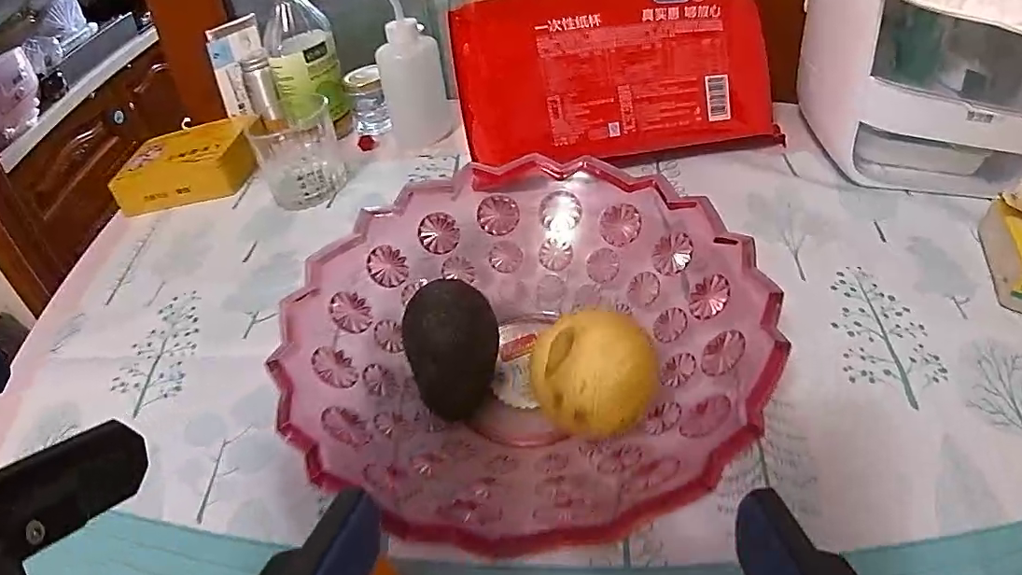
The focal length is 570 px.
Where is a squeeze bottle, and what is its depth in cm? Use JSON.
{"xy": [412, 83], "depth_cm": 49.6}
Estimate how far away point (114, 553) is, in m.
0.269
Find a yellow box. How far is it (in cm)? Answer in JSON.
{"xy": [188, 164], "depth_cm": 48.9}
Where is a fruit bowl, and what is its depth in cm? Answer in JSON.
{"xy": [678, 391], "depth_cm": 30.6}
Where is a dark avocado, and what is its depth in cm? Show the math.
Position in the image: (451, 346)
Opposite edges: (450, 278), (450, 421)
Size in the image = 421 - 278 = 143 px
Actual size ~ 8.1 cm
Distance = focal length * actual size / size in the image = 570 * 8.1 / 143 = 32.3 cm
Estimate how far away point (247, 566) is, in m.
0.271
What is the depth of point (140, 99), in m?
1.226
